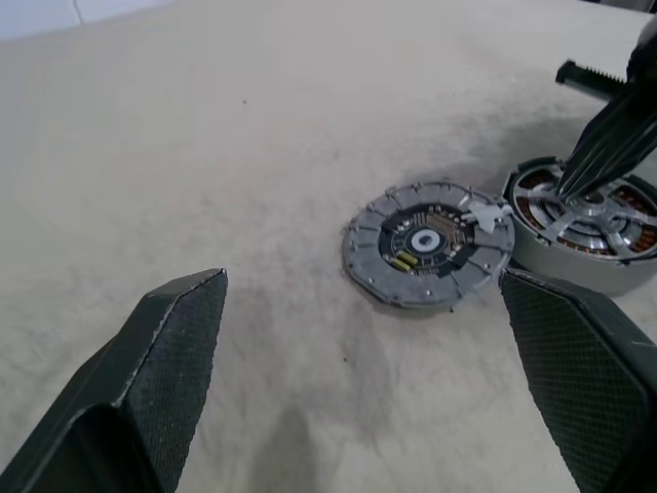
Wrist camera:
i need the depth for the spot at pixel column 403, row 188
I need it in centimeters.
25.4 cm

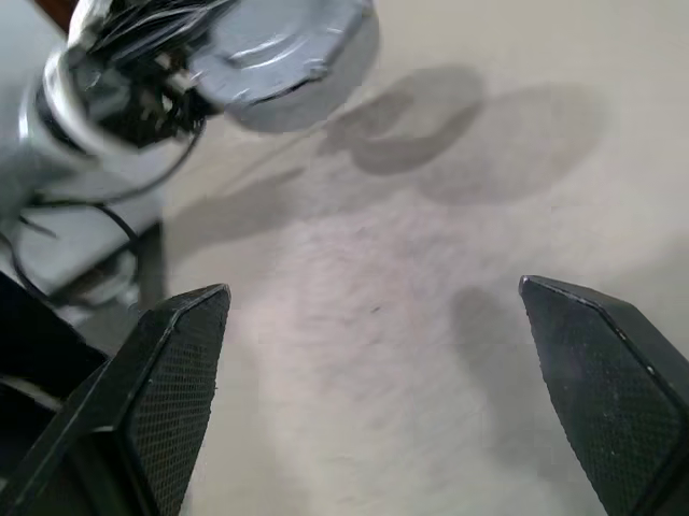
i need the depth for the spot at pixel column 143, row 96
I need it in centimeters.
21.9 cm

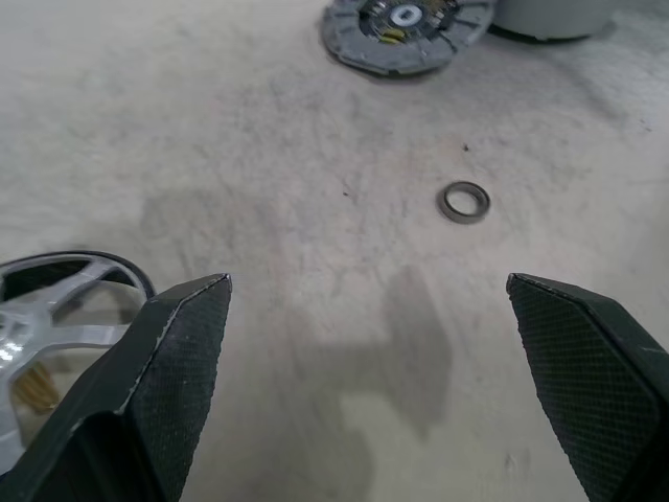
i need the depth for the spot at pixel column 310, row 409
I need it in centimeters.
13.1 cm

